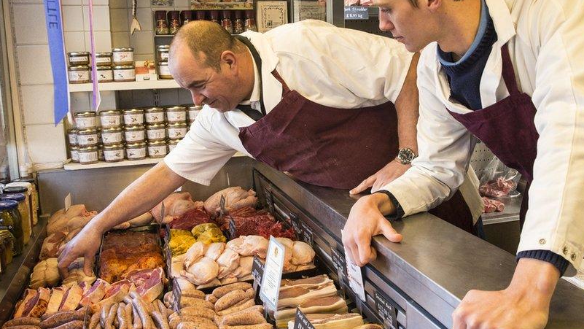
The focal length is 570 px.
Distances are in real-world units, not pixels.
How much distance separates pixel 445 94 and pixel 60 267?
6.38ft

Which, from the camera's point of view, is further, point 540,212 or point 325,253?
point 325,253

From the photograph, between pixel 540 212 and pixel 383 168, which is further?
pixel 383 168

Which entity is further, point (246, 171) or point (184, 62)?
point (246, 171)

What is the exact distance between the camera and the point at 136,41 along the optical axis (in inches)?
165

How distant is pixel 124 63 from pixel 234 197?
1.14 m

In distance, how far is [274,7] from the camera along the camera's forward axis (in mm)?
4040

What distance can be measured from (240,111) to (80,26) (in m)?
1.79

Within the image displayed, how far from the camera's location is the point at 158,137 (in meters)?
3.73

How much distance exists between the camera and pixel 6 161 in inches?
139

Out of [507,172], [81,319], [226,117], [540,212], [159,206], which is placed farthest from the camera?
[507,172]

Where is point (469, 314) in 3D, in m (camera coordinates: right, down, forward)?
(0.34, 0.29, 1.10)

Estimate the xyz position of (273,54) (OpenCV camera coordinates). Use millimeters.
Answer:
(-81, -470, 2423)

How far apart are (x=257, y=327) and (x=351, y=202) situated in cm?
56

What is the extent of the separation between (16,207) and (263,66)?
138 cm

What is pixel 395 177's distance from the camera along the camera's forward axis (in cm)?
217

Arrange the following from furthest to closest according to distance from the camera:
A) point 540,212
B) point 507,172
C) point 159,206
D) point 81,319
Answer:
1. point 507,172
2. point 159,206
3. point 81,319
4. point 540,212

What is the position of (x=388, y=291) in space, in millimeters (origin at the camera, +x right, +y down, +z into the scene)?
(276, 360, 1617)

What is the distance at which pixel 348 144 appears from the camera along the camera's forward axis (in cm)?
246

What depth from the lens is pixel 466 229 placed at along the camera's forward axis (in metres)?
2.59

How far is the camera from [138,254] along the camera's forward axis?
2.77 meters

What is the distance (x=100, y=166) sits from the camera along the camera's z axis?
363 centimetres

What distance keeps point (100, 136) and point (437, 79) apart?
2.60 metres
